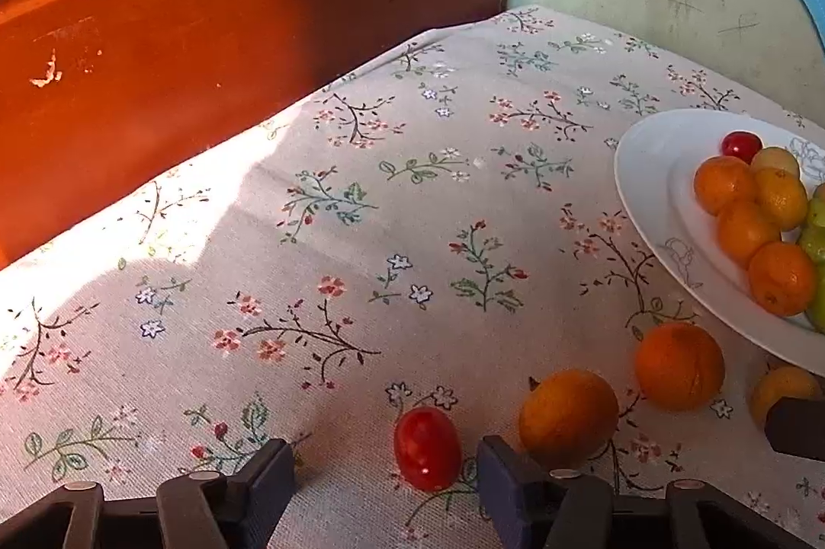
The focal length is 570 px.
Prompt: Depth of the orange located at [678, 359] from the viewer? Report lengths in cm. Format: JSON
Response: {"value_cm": 17.2}

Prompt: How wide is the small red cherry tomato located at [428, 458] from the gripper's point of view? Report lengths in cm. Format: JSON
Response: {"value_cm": 1.9}

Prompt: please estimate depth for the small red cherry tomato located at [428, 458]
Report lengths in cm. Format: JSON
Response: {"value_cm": 15.8}

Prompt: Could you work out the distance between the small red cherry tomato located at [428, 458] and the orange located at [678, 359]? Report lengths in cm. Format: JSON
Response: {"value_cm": 9.0}

